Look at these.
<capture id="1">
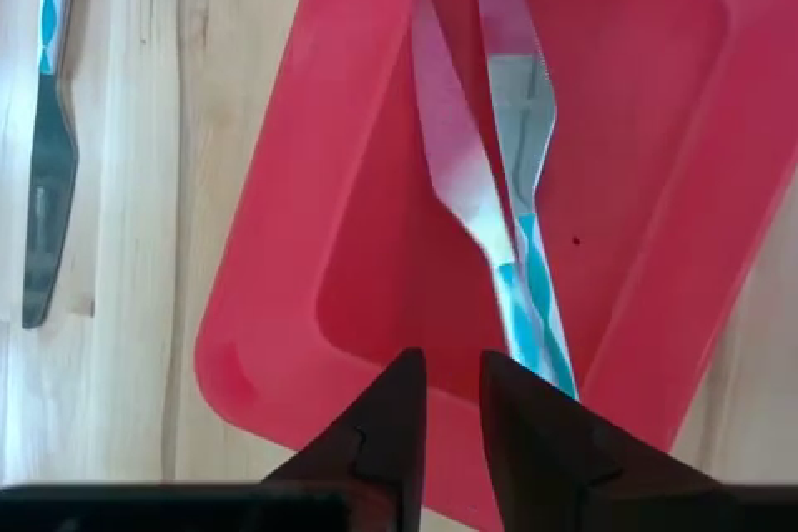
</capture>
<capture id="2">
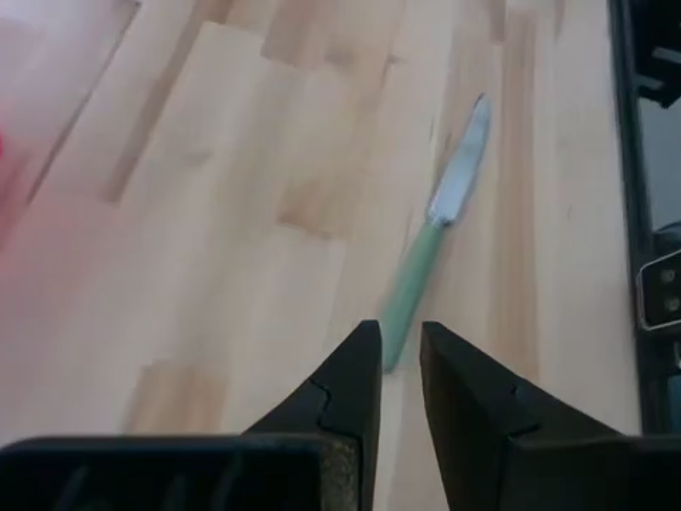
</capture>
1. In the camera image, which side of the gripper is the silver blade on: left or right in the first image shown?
Left
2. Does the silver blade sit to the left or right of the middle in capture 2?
Right
